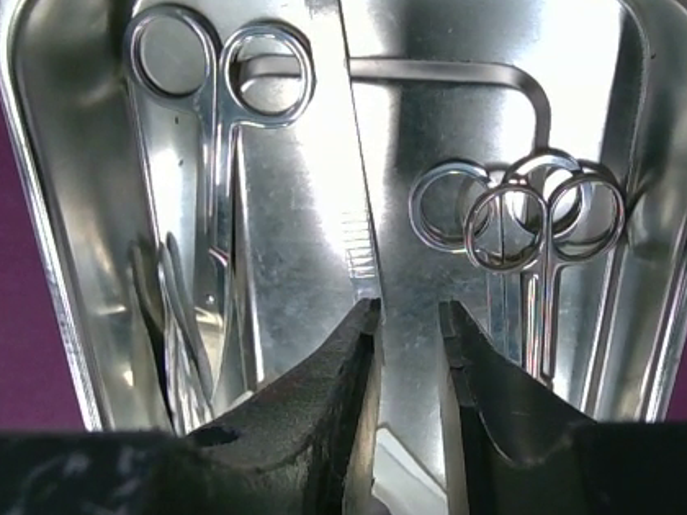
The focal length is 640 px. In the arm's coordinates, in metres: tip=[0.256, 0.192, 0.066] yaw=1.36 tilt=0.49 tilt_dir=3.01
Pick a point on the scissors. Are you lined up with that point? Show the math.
Scissors: pixel (552, 216)
Going straight down, the gripper lands at: (419, 227)
Offset right in the image ≈ 0.040 m
Offset up in the image ≈ 0.004 m
Image right, in the arm's axes = (cos(yaw), sin(yaw)) = (cos(1.36), sin(1.36)) = (0.209, 0.978)
Image up, in the arm's axes = (-sin(yaw), cos(yaw)) = (-0.978, 0.209)
Move = offset right * image right + offset up * image up = 0.040 * (0.209, 0.978) + 0.004 * (-0.978, 0.209) = (0.004, 0.040) m
Goal = tip + move = (0.256, 0.192) + (0.004, 0.040) = (0.260, 0.232) m
Length of the move = sqrt(0.004^2 + 0.040^2) = 0.040 m
Lined up (within 0.02 m)? 0.040 >= 0.02, so no
